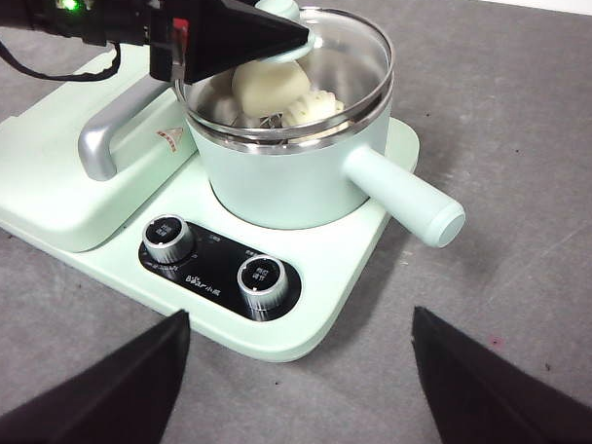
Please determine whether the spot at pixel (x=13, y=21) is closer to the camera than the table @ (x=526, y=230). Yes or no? Yes.
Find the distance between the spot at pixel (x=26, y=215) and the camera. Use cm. Maybe 33.2 centimetres.
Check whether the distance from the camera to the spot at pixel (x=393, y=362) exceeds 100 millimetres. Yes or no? Yes.
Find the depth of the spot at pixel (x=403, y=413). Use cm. It's roughly 30.1 centimetres from the lens.
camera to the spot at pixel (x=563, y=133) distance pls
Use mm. Maybe 460 millimetres.
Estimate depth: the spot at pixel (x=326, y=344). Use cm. The camera is 33.7 centimetres from the spot at pixel (x=326, y=344).
